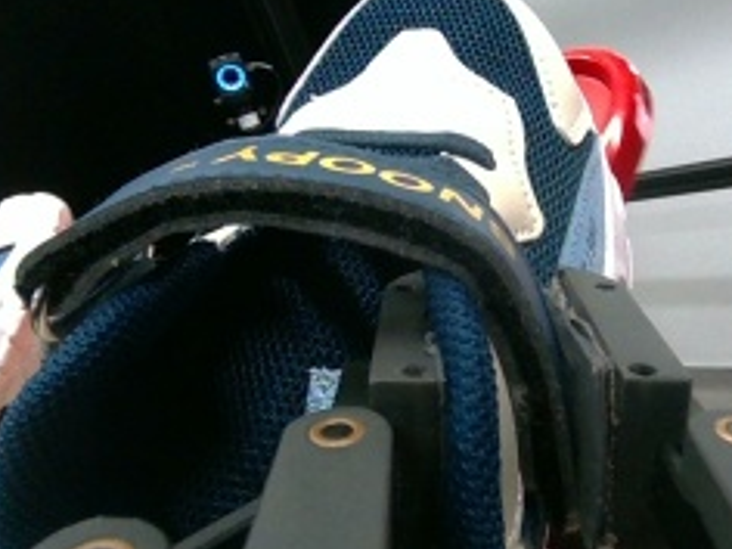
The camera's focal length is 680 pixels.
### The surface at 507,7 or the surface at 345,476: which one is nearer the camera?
the surface at 345,476

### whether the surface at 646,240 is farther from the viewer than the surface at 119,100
yes

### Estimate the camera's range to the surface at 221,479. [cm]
~10.5 centimeters

